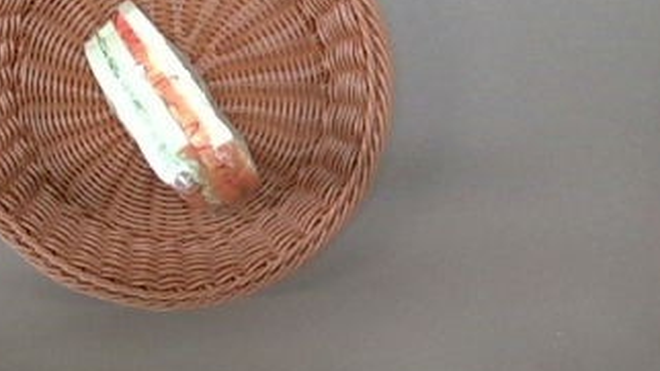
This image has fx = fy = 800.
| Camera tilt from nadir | 14 degrees |
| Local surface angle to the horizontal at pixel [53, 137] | 13 degrees |
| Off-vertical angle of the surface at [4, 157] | 34 degrees |
